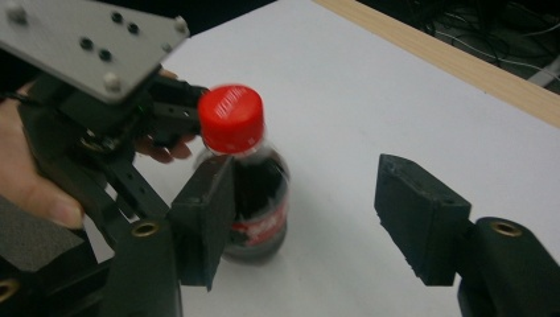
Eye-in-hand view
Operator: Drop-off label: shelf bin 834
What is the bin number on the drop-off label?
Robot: The drop-off label gives bin number 834.
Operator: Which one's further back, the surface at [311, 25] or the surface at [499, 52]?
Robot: The surface at [499, 52]
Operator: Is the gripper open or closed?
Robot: It is open.
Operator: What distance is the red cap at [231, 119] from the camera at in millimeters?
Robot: 126 millimeters
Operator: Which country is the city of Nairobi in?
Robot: Nairobi is in Kenya.
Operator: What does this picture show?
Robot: It shows a gripper's view of a bottle on a white tabletop, with a person's hand holding another device beside it.
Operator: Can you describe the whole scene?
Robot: A bottle of dark liquid stands on a white surface, between the dark jaws of a gripper. On the left, a hand is holding a dark mechanical device with a grey plate on top. Some cables can be seen in the dark area beyond the edge of the surface.
